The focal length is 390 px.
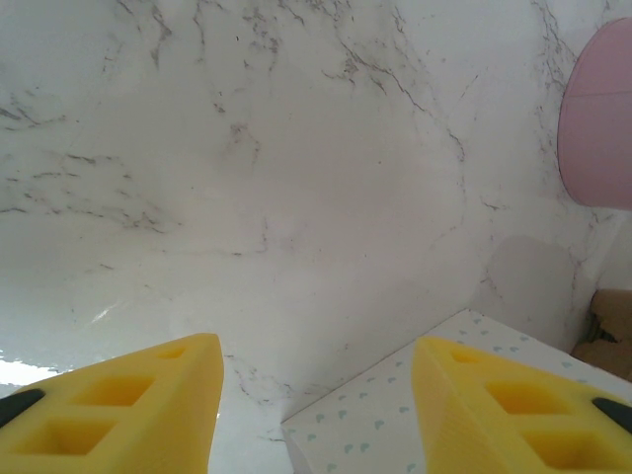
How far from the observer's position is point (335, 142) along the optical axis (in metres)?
0.139

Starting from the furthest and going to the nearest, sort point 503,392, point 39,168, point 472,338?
point 472,338 → point 39,168 → point 503,392

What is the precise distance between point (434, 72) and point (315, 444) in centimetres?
15.3

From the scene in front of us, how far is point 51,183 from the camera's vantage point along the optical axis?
0.329ft

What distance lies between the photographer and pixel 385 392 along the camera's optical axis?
0.161 m

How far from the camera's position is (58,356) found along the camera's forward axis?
4.36 inches

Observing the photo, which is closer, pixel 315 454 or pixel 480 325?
pixel 315 454

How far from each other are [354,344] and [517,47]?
15.4 cm

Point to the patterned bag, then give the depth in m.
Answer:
(395, 416), 0.149 m

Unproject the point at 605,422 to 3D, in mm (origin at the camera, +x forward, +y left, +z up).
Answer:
(57, -44, -28)

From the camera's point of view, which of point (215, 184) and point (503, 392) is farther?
point (215, 184)

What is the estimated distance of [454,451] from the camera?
6.8cm

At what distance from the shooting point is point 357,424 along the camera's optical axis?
0.149 m

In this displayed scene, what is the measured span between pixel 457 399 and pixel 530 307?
197 mm

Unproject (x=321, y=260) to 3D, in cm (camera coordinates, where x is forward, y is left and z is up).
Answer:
(14.8, -0.3, -0.9)

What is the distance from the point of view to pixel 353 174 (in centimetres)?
14.6

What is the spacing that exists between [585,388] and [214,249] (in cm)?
10.2

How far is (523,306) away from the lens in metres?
0.227
